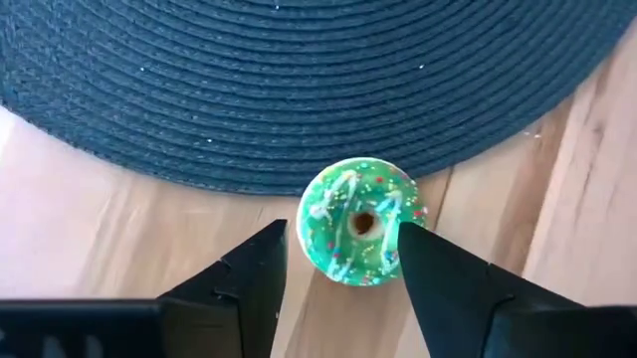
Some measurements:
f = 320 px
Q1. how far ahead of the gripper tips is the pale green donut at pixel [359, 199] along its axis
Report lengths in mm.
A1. About 11 mm along the axis.

